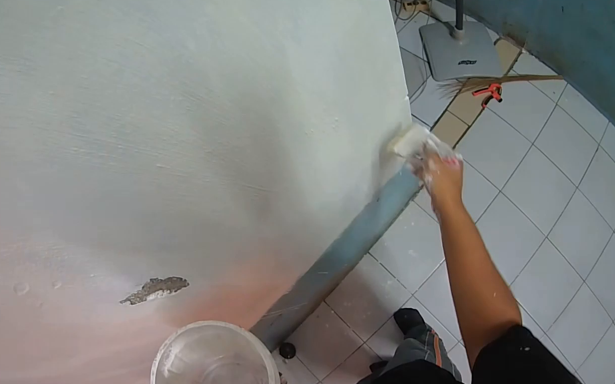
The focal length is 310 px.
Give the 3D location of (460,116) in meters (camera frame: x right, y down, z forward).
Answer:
(0.691, -0.364, 1.260)

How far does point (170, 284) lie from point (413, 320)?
1.054 metres

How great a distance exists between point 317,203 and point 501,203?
3.099 feet

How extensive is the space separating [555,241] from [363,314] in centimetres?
92.5

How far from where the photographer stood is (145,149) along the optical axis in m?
0.231

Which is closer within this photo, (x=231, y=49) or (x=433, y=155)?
(x=231, y=49)

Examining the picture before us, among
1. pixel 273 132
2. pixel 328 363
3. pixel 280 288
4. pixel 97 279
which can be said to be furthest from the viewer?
pixel 328 363

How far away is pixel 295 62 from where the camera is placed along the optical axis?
0.298m

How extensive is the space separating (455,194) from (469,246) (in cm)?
7.5

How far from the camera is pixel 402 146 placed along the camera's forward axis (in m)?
0.524

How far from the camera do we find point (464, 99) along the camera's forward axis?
125.5 cm

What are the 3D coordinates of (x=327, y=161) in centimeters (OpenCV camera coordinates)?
(3.2, -4.9, 49.4)

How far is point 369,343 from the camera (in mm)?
1176

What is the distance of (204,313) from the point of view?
50.0cm

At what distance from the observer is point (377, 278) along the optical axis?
1.241 meters

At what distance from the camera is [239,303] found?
605 mm

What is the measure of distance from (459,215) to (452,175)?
0.186 ft

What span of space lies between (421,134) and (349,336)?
1.011 metres

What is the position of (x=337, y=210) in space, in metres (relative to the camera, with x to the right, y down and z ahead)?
(0.066, 0.039, 0.668)

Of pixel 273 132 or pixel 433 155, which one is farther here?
pixel 433 155

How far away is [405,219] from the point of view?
1.263 m

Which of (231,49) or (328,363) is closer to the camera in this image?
(231,49)

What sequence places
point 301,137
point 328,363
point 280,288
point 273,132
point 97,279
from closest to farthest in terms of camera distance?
point 97,279 < point 273,132 < point 301,137 < point 280,288 < point 328,363
